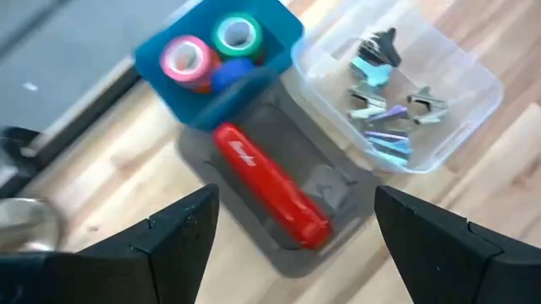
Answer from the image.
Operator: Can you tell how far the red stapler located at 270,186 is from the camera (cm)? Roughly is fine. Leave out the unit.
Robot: 29
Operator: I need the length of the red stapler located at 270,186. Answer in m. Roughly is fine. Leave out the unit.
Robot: 0.17
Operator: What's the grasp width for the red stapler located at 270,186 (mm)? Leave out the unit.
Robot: 41
